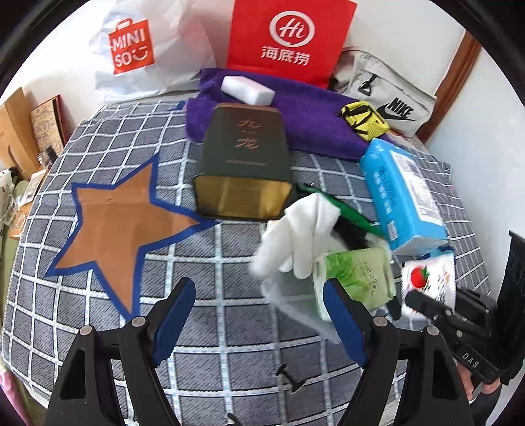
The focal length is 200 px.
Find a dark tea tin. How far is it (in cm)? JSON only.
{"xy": [243, 164], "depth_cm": 15.0}
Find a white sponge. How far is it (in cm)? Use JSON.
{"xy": [246, 92], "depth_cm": 27.0}
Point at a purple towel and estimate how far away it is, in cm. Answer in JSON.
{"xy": [295, 111], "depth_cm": 32.1}
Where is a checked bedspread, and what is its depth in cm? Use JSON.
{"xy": [230, 328], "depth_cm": 14.6}
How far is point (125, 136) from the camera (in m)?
0.23
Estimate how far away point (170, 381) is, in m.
0.11
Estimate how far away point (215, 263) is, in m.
0.17
